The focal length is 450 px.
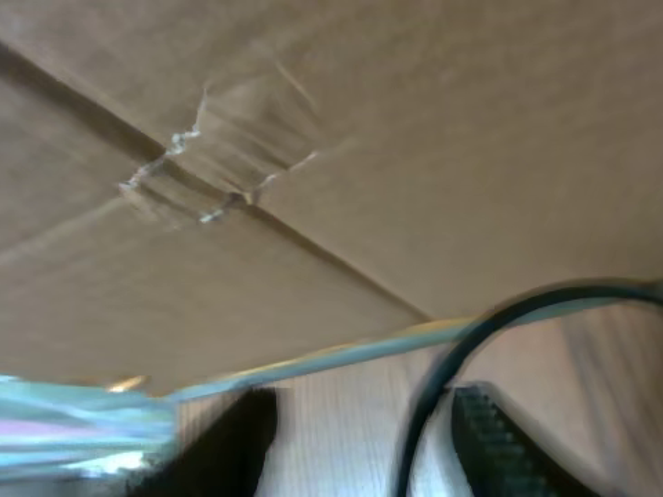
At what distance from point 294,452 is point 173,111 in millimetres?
226

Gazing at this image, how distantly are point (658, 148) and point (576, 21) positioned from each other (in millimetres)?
54

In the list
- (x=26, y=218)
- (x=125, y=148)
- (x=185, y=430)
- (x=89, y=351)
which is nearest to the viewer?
(x=125, y=148)

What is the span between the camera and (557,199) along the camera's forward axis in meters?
0.13

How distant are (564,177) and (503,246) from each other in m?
0.04

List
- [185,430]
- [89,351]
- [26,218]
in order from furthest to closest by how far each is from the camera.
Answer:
[185,430] → [89,351] → [26,218]

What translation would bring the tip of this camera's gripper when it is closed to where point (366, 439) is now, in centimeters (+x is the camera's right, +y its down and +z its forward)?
(1.3, 7.1, 14.9)

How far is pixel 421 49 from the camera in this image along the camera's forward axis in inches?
3.27

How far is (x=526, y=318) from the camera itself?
0.23m

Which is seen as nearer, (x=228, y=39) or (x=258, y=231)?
(x=228, y=39)

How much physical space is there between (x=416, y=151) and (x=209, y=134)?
0.155 ft

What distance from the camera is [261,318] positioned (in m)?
0.21

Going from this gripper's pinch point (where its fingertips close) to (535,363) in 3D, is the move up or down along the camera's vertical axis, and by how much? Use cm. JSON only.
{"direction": "down", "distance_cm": 2.3}

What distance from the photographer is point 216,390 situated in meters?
0.30

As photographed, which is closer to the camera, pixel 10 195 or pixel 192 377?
pixel 10 195

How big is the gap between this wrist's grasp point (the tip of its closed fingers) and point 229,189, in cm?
6.2

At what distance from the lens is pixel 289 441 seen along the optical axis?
0.27 metres

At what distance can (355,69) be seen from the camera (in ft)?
0.28

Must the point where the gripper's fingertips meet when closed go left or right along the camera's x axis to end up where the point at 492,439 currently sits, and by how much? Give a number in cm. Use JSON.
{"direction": "right", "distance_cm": 1.9}

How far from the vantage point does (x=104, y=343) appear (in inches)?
8.49

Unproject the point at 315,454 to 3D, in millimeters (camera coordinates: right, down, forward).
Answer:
(-9, 118, 257)

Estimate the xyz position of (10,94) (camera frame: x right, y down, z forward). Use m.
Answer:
(-0.060, -0.029, 0.088)

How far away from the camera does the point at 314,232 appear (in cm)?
13.9

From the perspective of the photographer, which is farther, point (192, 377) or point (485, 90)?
point (192, 377)

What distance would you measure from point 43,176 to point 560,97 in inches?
4.62

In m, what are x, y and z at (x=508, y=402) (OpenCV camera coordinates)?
(0.088, 0.076, 0.215)

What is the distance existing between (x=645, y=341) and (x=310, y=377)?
0.593 ft
